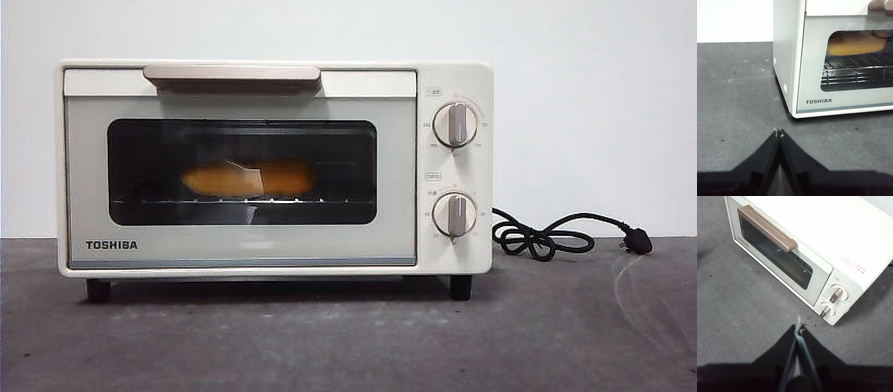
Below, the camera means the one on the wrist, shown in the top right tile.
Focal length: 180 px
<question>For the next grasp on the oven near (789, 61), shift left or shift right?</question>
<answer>right</answer>
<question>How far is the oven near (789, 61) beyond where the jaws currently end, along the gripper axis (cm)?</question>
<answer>about 16.7 centimetres</answer>
